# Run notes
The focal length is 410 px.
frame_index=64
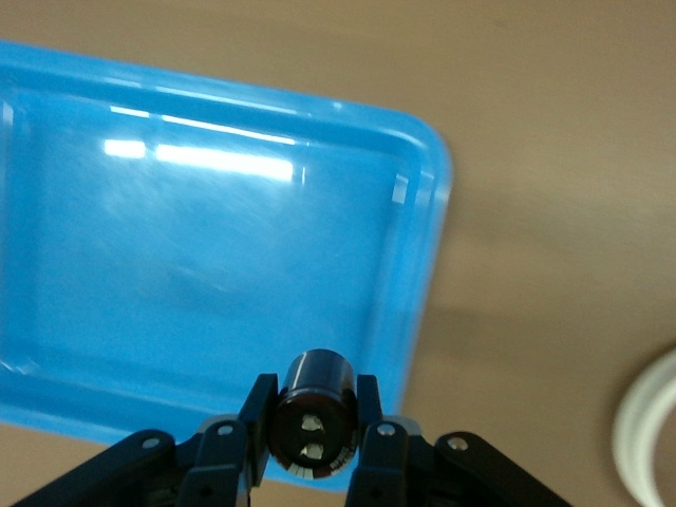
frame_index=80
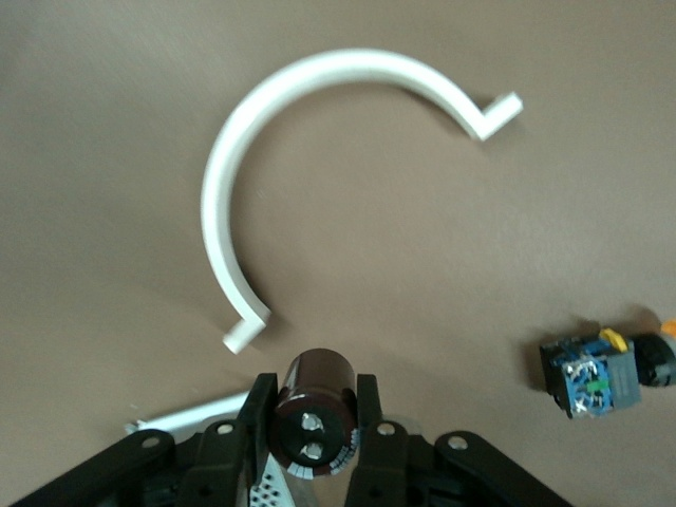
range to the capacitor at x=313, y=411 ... 13.3 centimetres
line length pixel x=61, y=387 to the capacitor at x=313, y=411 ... 20.2 centimetres
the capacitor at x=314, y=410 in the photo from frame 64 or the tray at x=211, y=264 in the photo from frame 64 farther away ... The tray
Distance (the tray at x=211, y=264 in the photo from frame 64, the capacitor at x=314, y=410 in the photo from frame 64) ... 19.1 centimetres
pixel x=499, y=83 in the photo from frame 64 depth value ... 26.8 centimetres
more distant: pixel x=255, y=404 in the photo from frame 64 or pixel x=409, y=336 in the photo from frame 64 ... Pixel x=409, y=336 in the photo from frame 64
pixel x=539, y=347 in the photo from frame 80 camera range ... 24.3 centimetres
